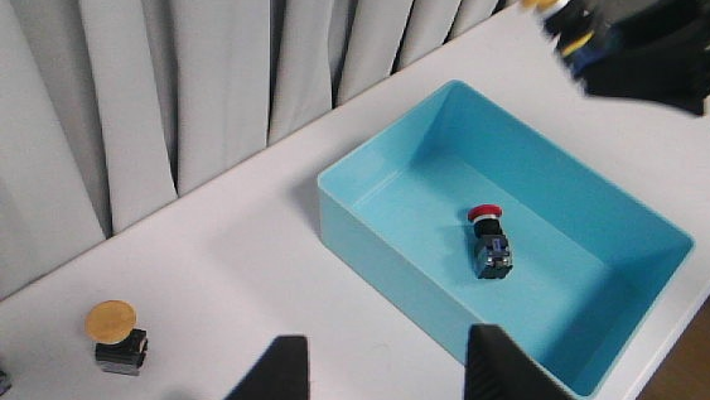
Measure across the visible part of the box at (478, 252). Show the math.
Real span ≈ 25.2 cm
Opposite edges: (425, 331), (552, 144)
Span in pixels = sqrt((552 - 425)^2 + (331 - 144)^2) = 226 px
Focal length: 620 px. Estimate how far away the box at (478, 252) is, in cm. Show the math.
Distance from the camera = focal length * real span / span in pixels = 620 * 25.2 / 226 = 69.1 cm
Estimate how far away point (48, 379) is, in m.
0.55
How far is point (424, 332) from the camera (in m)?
0.64
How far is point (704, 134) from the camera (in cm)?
91.0
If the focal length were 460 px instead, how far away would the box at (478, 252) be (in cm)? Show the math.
Distance from the camera = focal length * real span / span in pixels = 460 * 25.2 / 226 = 51.3 cm
